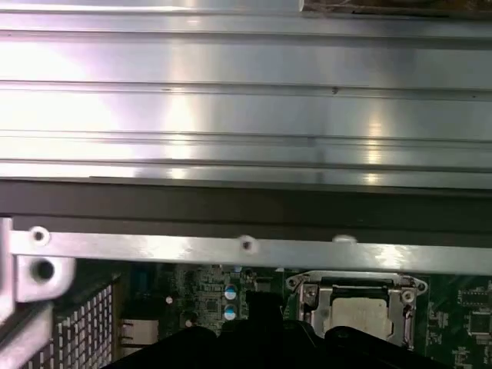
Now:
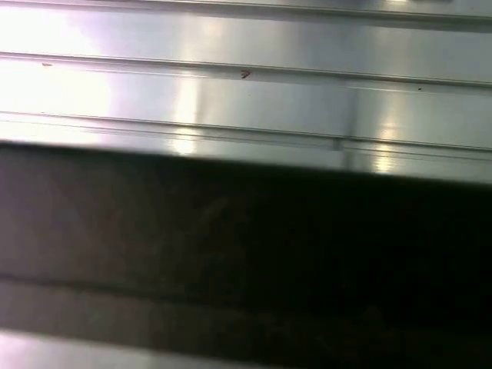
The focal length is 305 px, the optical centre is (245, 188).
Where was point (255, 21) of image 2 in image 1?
[345, 48]
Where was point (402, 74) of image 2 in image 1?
[462, 87]
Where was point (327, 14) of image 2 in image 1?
[402, 41]
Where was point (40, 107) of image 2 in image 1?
[168, 127]
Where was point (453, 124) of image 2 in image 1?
out of view
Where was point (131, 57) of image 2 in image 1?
[243, 81]
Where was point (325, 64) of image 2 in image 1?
[402, 82]
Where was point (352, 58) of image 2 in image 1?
[423, 76]
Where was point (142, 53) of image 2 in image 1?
[253, 78]
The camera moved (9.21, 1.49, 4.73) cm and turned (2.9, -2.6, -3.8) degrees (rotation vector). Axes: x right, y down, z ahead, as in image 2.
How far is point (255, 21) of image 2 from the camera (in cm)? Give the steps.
Match in image 1: (345, 48)
Lens distortion: small
With the camera's turn undone = (345, 48) rotated by (-2.9, 2.6, 3.8) degrees = (367, 71)
Parallax in x = 367 - 255 = 112 px
Pixels from centre = 367 - 245 = 122 px
Depth = (focal length * move right - pixels from centre * move ahead) / parallax = (305 * 9.21 - 122 * 4.73) / 112 = (2809.05 - 577.06) / 112 = 2231.99 / 112 = 19.9 cm
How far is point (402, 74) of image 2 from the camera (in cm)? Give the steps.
Match in image 1: (462, 87)
Lens distortion: small
With the camera's turn undone = (462, 87) rotated by (-2.9, 2.6, 3.8) degrees = (486, 116)
Parallax in x = 486 - 402 = 84 px
Pixels from centre = 486 - 245 = 241 px
Depth = (focal length * move right - pixels from centre * move ahead) / parallax = (305 * 9.21 - 241 * 4.73) / 84 = (2809.05 - 1139.93) / 84 = 1669.12 / 84 = 19.9 cm
